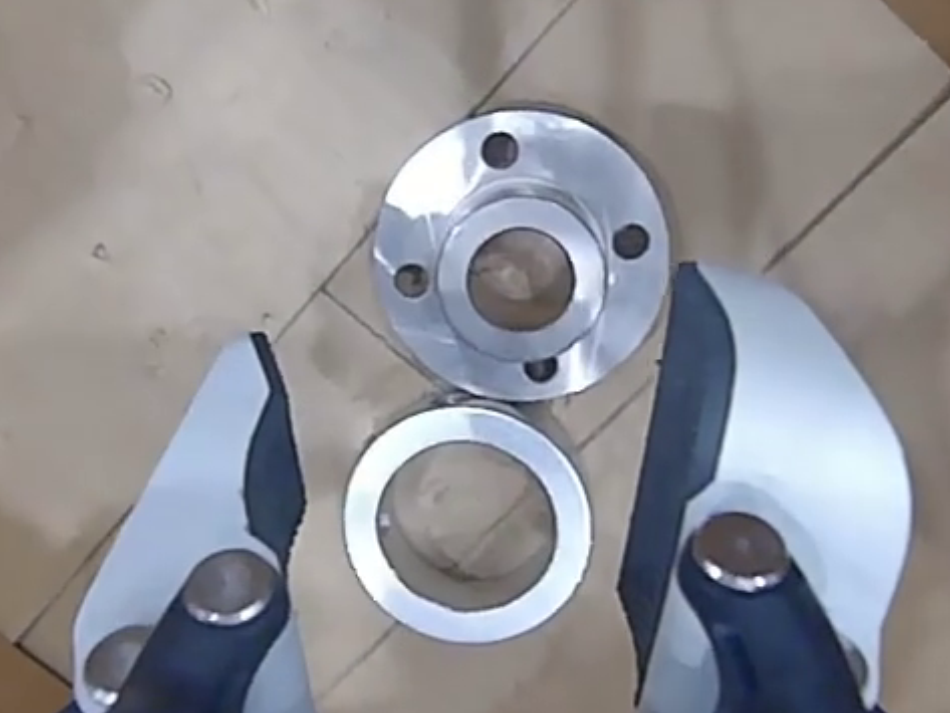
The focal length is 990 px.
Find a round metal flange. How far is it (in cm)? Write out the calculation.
Position in the image: (519, 278)
Edges: (387, 322), (653, 189)
Size in pixels = √((653 − 387)² + (322 − 189)²) = 297 px
Actual size ≈ 5.9 cm
Distance = focal length × actual size ÷ size in pixels = 990 × 5.9 ÷ 297 = 19.7 cm
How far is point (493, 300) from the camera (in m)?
0.199
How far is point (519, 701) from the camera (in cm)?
22.0
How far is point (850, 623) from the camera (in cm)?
8.5
